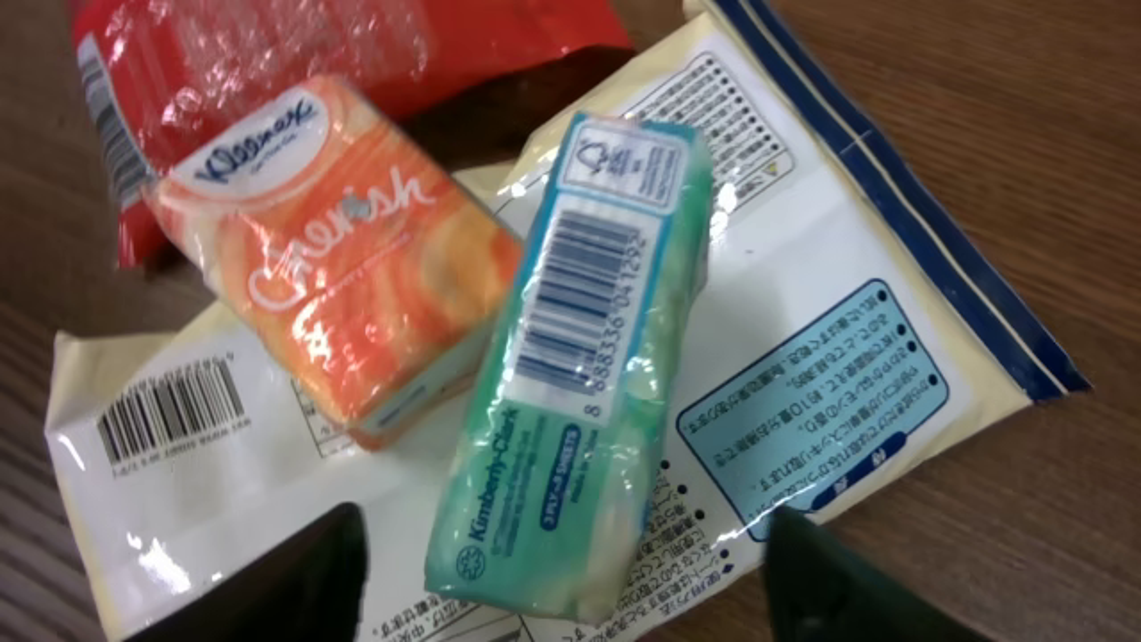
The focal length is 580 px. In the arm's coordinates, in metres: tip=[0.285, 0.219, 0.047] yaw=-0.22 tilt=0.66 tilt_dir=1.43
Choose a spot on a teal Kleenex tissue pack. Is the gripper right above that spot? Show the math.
Teal Kleenex tissue pack: pixel (541, 518)
Going straight down, the gripper lands at: (563, 532)
Error right in the image: about -0.001 m
Error up in the image: about 0.004 m
Image right, in the arm's axes = (cos(yaw), sin(yaw)) = (cos(-0.22), sin(-0.22)) = (0.976, -0.218)
Image up, in the arm's axes = (-sin(yaw), cos(yaw)) = (0.218, 0.976)
Move = error right * image right + error up * image up = -0.001 * (0.976, -0.218) + 0.004 * (0.218, 0.976) = (0.000, 0.004) m
New position = tip + move = (0.285, 0.219) + (0.000, 0.004) = (0.285, 0.223) m
Distance to move = sqrt(0.000^2 + 0.004^2) = 0.004 m
Lined up (within 0.02 m)? 0.004 < 0.02, so yes
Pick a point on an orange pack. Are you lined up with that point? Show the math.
Orange pack: pixel (353, 255)
Going straight down, the gripper lands at: (563, 532)
Error right in the image: about -0.042 m
Error up in the image: about 0.051 m
Image right, in the arm's axes = (cos(yaw), sin(yaw)) = (cos(-0.22), sin(-0.22)) = (0.976, -0.218)
Image up, in the arm's axes = (-sin(yaw), cos(yaw)) = (0.218, 0.976)
Move = error right * image right + error up * image up = -0.042 * (0.976, -0.218) + 0.051 * (0.218, 0.976) = (-0.030, 0.059) m
New position = tip + move = (0.285, 0.219) + (-0.030, 0.059) = (0.255, 0.278) m
Distance to move = sqrt((-0.030)^2 + 0.059^2) = 0.066 m
Lined up (within 0.02 m)? 0.066 >= 0.02, so no
